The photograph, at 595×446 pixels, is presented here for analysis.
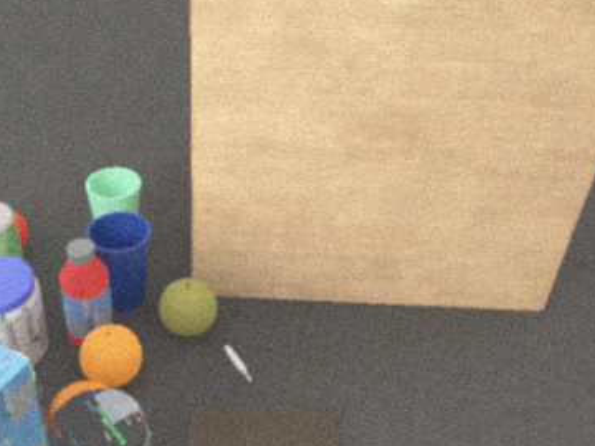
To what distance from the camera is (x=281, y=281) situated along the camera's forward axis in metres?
0.902

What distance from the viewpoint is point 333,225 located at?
84.9cm

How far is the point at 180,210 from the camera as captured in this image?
3.416 feet

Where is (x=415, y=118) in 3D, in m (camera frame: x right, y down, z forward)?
(0.121, -0.109, 0.764)

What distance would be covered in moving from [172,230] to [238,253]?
0.172 m

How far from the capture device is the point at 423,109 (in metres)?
0.758

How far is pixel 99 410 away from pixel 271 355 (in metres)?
0.275

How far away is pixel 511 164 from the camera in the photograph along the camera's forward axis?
0.806 m

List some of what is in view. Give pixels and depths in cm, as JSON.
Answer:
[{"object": "jar", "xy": [4, 304], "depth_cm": 72.2}]

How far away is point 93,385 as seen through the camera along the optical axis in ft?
2.324

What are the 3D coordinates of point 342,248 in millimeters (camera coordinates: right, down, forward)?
(52, 30, 872)

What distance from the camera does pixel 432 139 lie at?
0.781 m

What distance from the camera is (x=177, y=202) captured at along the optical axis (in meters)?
1.056
